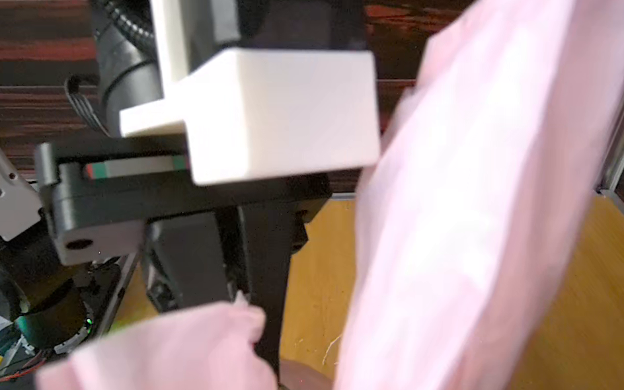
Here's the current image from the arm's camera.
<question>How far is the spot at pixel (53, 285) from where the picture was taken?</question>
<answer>42.7 cm from the camera.</answer>
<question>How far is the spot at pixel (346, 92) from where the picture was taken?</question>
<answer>8.0 cm from the camera.</answer>
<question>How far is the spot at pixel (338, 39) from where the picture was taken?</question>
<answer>7.9 cm from the camera.</answer>
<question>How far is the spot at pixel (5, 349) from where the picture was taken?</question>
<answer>48.0 cm from the camera.</answer>
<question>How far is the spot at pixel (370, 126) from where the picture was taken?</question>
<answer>8.2 cm from the camera.</answer>
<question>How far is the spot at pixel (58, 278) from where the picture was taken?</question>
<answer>43.2 cm from the camera.</answer>
